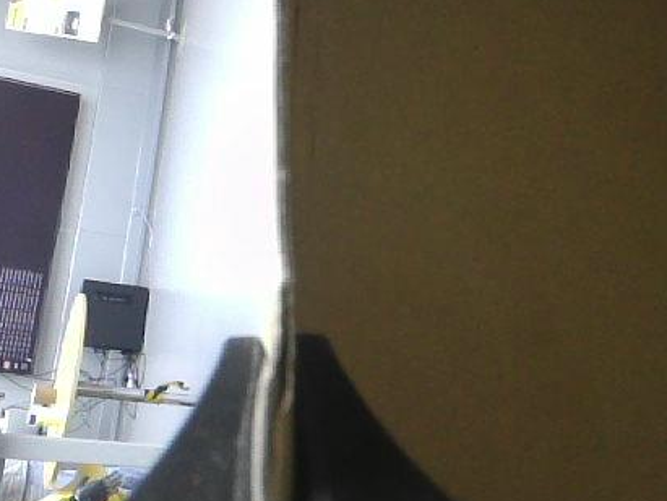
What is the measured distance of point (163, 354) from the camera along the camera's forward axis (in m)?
4.191

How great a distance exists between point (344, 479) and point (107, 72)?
198.01 inches

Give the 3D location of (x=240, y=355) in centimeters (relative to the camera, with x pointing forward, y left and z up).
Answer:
(10.9, 1.2, -1.4)

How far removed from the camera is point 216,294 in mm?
3478

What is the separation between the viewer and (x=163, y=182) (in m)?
4.748

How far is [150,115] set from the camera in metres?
4.871

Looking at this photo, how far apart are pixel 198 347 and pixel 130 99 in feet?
6.411

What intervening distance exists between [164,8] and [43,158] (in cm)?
123.9

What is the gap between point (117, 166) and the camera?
477.0 cm

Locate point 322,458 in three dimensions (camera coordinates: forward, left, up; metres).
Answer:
(0.085, 0.001, -0.021)

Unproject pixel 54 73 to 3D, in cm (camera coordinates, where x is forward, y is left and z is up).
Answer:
(464.5, 167.1, 105.9)

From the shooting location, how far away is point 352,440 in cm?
8.9

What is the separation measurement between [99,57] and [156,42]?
1.236 ft

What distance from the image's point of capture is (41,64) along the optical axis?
15.144ft

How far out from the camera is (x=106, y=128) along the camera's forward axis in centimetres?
475.8

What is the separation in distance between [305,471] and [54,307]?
4740 millimetres

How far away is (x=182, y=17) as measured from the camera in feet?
16.215
